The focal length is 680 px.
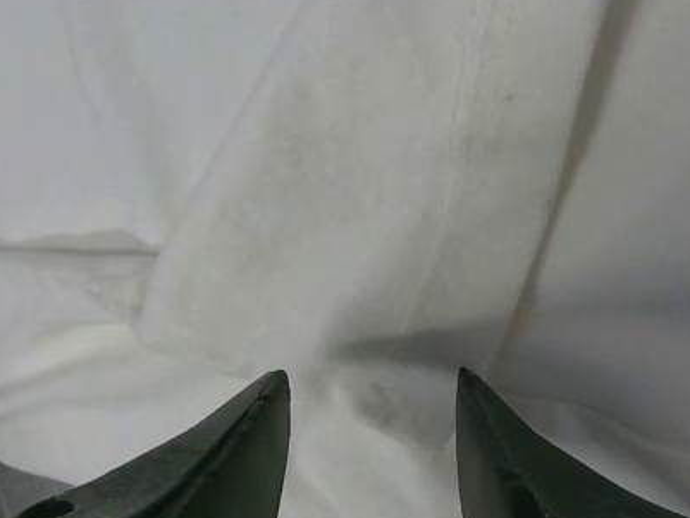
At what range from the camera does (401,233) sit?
0.15 m

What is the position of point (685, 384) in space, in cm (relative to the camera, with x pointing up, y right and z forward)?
(-2.4, 6.7, 12.6)

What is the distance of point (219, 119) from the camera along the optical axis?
181 mm

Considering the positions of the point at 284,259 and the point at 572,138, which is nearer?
the point at 572,138

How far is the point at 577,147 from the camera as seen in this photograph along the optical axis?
0.413 feet

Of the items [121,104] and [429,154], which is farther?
[121,104]

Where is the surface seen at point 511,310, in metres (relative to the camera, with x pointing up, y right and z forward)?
(-0.011, 0.036, 0.143)

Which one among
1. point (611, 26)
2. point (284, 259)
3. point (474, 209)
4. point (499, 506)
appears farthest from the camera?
point (284, 259)

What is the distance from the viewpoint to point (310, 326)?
0.555 ft

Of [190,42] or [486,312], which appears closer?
[486,312]

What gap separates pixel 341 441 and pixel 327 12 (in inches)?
4.10

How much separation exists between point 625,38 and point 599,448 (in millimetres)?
82

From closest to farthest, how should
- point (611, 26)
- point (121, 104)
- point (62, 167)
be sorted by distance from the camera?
point (611, 26) < point (121, 104) < point (62, 167)

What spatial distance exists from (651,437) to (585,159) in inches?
2.34

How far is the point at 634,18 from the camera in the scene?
0.11 m

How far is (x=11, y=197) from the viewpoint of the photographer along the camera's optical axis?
0.26 meters

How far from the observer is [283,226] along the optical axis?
0.16 meters

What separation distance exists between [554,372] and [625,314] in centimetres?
2.2

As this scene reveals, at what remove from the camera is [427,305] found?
150 millimetres

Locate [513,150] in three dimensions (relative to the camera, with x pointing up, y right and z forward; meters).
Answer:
(0.021, 0.032, 0.129)

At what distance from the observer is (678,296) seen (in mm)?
122

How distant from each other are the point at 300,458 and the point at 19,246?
0.506 feet

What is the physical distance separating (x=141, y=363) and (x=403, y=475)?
0.373 feet
